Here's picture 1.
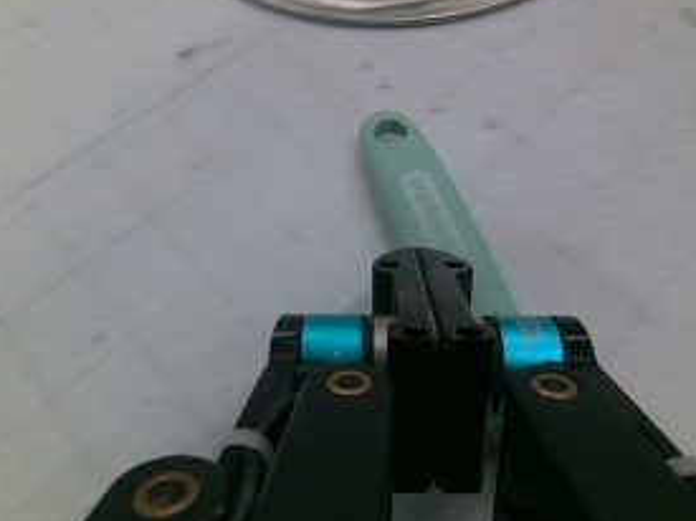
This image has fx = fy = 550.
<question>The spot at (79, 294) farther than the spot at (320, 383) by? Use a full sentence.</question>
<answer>Along the viewing axis, the spot at (79, 294) lies beyond the spot at (320, 383) by 53 mm.</answer>
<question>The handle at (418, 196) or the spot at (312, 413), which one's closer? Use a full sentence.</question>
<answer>Between the spot at (312, 413) and the handle at (418, 196), the lens is nearest to the spot at (312, 413).</answer>
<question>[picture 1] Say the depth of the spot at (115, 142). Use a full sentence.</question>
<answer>The estimated depth of the spot at (115, 142) from the camera is 145 mm.</answer>
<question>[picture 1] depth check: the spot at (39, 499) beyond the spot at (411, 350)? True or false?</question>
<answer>true</answer>
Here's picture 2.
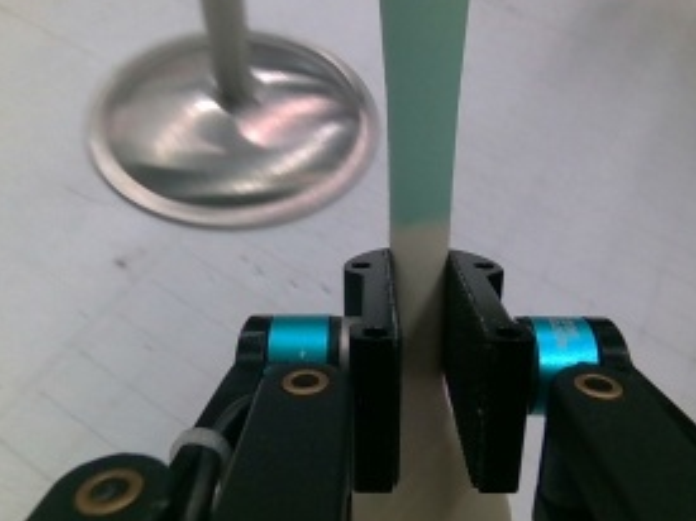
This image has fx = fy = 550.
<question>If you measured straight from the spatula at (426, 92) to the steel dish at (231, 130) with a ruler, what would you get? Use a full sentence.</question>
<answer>Taking depth into account, the spatula at (426, 92) and the steel dish at (231, 130) are 217 mm apart.</answer>
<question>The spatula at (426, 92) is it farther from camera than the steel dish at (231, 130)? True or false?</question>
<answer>false</answer>
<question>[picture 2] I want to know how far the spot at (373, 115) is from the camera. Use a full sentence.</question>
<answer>The estimated depth of the spot at (373, 115) from the camera is 302 mm.</answer>
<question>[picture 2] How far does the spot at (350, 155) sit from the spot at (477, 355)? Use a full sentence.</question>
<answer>The spot at (477, 355) and the spot at (350, 155) are 212 mm apart.</answer>
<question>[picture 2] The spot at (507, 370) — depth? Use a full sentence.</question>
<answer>The z-distance from the camera to the spot at (507, 370) is 76 mm.</answer>
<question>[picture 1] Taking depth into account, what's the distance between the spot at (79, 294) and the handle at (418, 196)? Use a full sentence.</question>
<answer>distance from the spot at (79, 294) to the handle at (418, 196) is roughly 78 mm</answer>
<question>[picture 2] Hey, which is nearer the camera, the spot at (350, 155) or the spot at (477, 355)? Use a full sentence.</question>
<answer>Of the spot at (350, 155) and the spot at (477, 355), the one in front from the camera's view is the spot at (477, 355).</answer>
